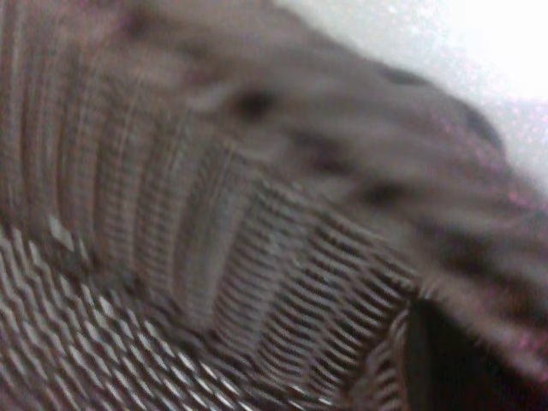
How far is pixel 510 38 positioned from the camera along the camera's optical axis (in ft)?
0.50

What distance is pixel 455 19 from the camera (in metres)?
0.16

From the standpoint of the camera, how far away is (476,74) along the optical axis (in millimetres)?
159

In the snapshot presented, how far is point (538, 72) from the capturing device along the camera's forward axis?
15.1 cm

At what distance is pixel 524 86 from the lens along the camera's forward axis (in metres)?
0.15

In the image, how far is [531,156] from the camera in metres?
0.16

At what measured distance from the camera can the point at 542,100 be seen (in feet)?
0.50

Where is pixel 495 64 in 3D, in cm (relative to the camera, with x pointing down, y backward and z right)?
(-4.3, -15.6, 6.7)

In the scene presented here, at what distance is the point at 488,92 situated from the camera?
159 millimetres

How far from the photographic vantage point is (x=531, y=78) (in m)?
0.15
